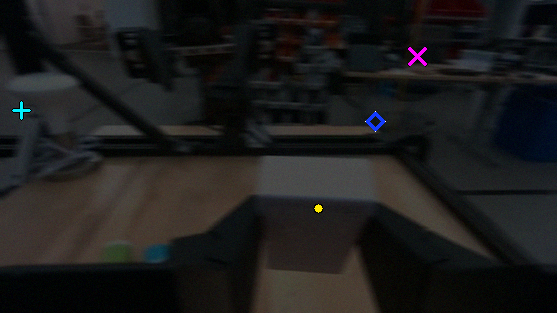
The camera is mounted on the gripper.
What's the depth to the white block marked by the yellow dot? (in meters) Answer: 0.08 m
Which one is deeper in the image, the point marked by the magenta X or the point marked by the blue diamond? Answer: the point marked by the blue diamond
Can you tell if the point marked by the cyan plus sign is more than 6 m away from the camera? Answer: nope
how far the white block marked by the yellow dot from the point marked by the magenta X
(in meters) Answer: 3.12 m
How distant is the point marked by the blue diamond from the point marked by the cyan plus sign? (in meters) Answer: 3.90 m
